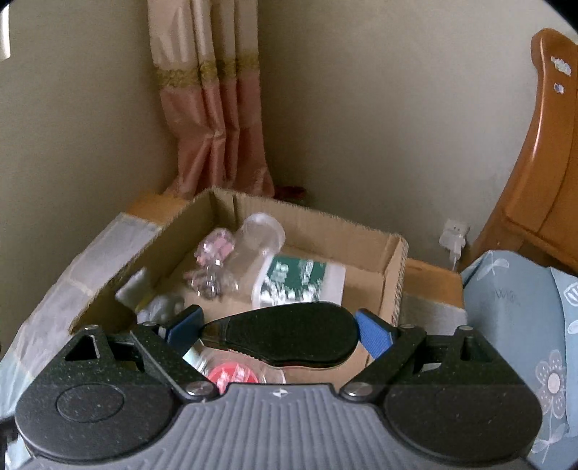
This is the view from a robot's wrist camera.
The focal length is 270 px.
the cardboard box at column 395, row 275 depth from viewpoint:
9.9 in
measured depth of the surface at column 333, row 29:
21.2 in
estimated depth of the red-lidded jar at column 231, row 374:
7.4 in
